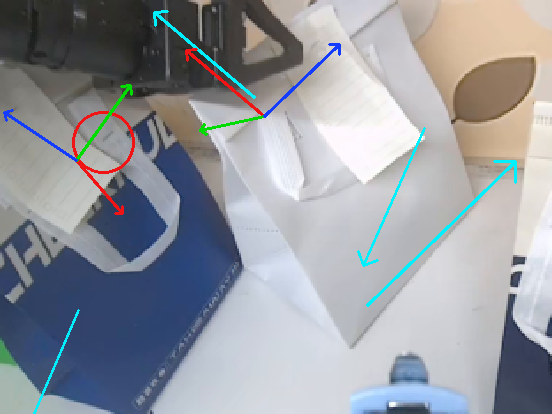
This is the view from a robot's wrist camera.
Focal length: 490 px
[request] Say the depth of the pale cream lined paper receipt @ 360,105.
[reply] Around 44.9 centimeters.
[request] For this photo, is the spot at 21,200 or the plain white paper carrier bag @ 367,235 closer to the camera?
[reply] The spot at 21,200.
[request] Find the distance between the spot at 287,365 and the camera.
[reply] Around 48.5 centimeters.
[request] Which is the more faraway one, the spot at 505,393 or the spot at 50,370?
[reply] The spot at 50,370.
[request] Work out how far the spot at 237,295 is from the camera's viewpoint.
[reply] Around 56.9 centimeters.
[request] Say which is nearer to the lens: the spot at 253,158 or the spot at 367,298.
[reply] The spot at 253,158.
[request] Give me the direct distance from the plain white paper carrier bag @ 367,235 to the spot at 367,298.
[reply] Around 6.0 centimeters.
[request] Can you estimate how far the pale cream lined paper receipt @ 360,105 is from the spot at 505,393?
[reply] Around 26.2 centimeters.
